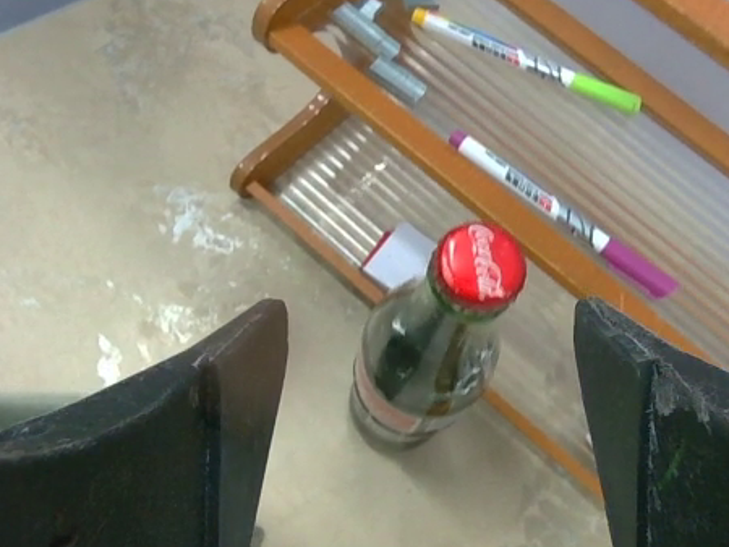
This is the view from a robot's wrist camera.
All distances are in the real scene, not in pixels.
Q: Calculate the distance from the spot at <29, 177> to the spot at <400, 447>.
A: Roughly 33.7 cm in a straight line.
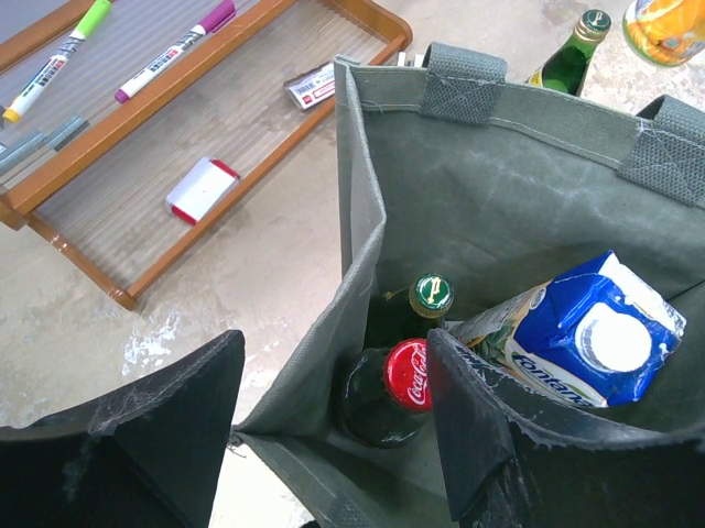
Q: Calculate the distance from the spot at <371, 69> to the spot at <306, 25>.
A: Roughly 46.0 cm in a straight line.
